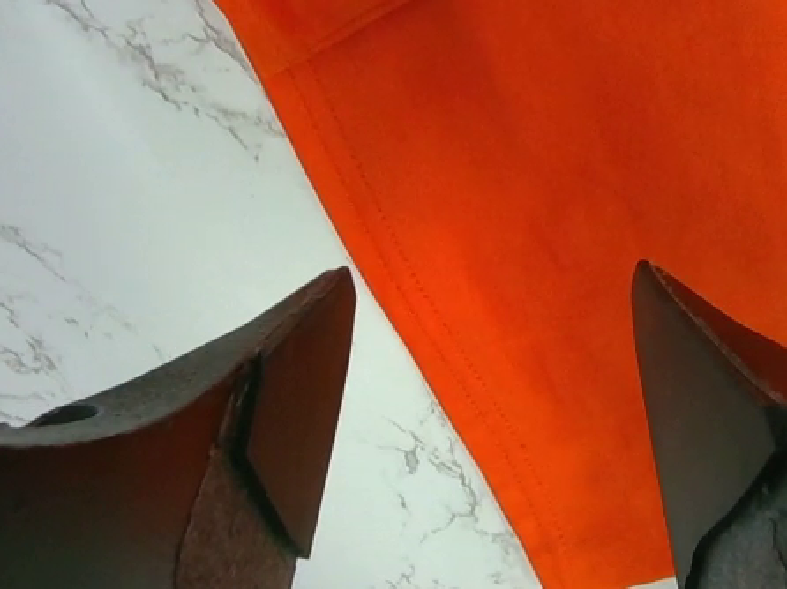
Query: From the wrist camera, does the orange cloth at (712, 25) show up left or right of the gripper?
Result: The answer is right.
Query: how far away is the orange cloth from the camera in this shot
Result: 7.5 inches.
